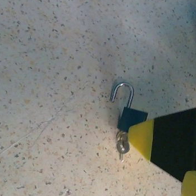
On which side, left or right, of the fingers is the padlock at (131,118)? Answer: right
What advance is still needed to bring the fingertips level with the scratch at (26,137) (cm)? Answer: 8.6
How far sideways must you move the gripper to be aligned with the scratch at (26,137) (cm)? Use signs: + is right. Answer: -4.2
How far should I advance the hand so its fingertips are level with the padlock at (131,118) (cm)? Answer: 12.2
